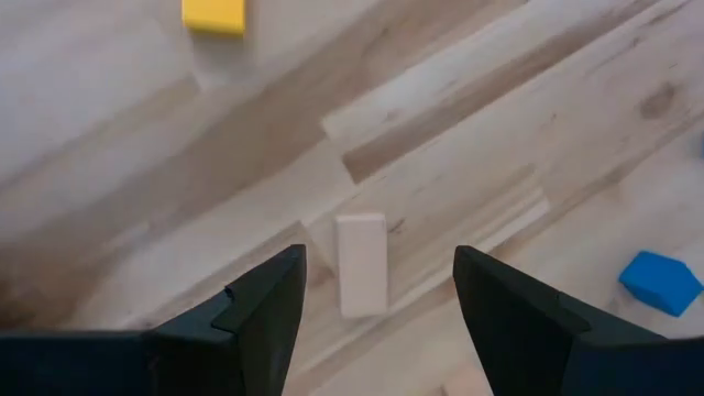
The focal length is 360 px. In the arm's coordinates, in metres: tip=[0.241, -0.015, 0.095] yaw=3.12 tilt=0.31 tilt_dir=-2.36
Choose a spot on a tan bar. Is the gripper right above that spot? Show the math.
Tan bar: pixel (361, 264)
Spot straight below the gripper: (333, 210)
Error right in the picture ≈ 0.018 m
Error up in the picture ≈ -0.035 m
Picture right, in the arm's axes = (cos(yaw), sin(yaw)) = (cos(3.12), sin(3.12)) = (-1.000, 0.022)
Picture up, in the arm's axes = (-sin(yaw), cos(yaw)) = (-0.022, -1.000)
Move = error right × picture right + error up × picture up = 0.018 × (-1.000, 0.022) + (-0.035) × (-0.022, -1.000) = (-0.017, 0.035) m
New position = tip + move = (0.241, -0.015) + (-0.017, 0.035) = (0.224, 0.020) m
Length of the move = √((-0.017)² + 0.035²) = 0.039 m
Lined up (within 0.02 m)? 0.039 ≥ 0.02, so no
